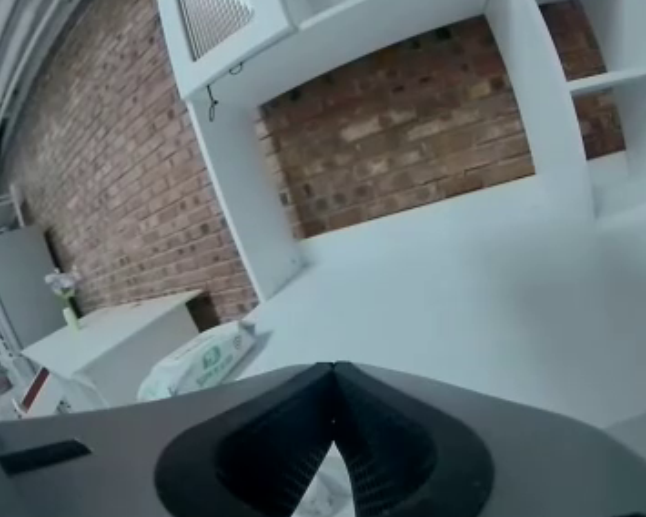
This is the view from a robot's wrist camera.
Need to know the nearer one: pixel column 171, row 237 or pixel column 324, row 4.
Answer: That's pixel column 324, row 4.
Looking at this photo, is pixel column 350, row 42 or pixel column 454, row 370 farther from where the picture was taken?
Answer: The more distant is pixel column 350, row 42.
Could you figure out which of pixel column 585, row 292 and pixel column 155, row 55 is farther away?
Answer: Pixel column 155, row 55 is further away.
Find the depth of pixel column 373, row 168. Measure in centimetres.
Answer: Somewhere near 73 cm.
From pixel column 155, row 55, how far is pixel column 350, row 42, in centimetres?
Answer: I'd say 87 cm.
